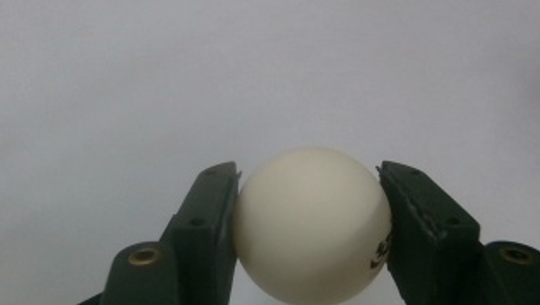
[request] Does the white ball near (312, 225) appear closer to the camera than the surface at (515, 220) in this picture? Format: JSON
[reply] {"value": true}
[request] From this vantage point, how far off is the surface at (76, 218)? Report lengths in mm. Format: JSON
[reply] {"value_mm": 200}
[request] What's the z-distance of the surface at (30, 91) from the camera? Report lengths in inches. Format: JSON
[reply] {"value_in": 9.2}
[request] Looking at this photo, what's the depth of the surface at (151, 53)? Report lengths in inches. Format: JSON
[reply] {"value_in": 10.5}
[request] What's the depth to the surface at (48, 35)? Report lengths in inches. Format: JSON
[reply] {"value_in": 10.1}
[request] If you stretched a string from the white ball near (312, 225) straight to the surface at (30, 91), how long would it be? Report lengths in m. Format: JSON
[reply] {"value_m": 0.232}
